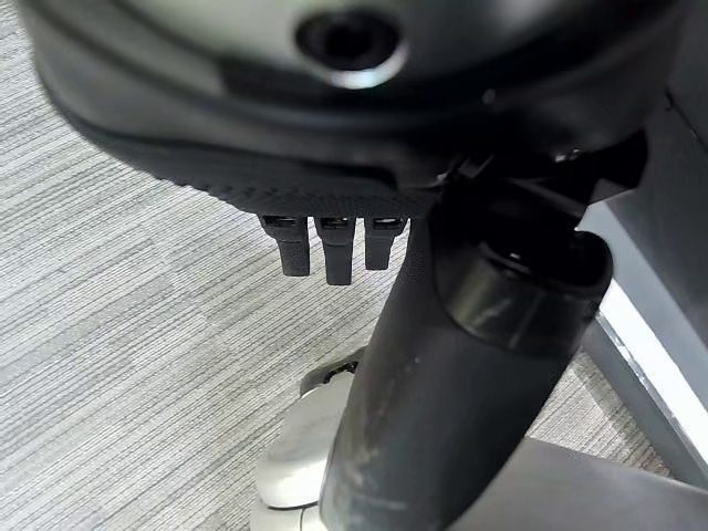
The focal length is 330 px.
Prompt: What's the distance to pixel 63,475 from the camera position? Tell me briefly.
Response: About 41.3 cm from the camera.

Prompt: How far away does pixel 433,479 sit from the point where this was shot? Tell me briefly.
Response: About 9.2 cm from the camera.

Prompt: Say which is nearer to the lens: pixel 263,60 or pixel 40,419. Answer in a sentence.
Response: It's pixel 263,60.

